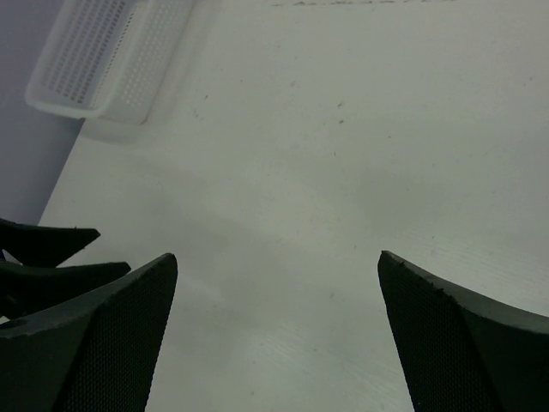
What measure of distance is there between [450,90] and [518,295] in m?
0.25

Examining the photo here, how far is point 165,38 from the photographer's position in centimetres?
61.1

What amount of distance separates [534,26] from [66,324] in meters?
0.52

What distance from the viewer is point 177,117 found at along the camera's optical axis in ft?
1.96

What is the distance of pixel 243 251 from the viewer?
1.565 feet

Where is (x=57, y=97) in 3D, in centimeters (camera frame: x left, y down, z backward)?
(45.5, -23.2, -67.9)

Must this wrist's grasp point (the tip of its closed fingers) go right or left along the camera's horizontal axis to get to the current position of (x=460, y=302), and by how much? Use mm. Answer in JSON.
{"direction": "right", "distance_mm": 50}

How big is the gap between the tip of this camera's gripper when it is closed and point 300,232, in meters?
0.30

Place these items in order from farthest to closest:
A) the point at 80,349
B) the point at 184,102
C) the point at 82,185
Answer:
the point at 82,185 → the point at 184,102 → the point at 80,349

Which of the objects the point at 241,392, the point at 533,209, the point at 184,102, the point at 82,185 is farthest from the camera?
the point at 82,185

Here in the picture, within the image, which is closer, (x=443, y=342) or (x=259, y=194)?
(x=443, y=342)

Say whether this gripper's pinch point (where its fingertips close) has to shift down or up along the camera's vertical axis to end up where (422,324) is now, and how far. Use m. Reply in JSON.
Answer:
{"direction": "down", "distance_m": 0.018}

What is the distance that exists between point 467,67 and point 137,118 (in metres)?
0.53

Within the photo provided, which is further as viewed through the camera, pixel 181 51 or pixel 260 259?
pixel 181 51

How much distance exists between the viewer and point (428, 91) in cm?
42.2

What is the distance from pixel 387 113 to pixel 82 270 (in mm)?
389

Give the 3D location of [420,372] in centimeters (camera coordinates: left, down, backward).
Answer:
(-4.5, 5.2, -10.8)

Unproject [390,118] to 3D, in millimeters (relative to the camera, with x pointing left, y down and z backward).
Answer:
(-141, -119, -434)

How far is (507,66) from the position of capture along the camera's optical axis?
390 mm

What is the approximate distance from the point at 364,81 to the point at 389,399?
15.55 inches

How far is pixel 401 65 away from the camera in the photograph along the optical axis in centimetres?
44.5

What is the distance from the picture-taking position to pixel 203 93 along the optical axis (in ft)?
1.92

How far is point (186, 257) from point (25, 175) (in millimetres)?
467

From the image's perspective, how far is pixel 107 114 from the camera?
564 mm

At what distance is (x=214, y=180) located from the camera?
0.53m

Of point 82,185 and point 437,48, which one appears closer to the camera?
point 437,48

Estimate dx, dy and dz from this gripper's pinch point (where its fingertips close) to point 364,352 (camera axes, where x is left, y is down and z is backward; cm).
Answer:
(-9.6, 14.2, -23.2)
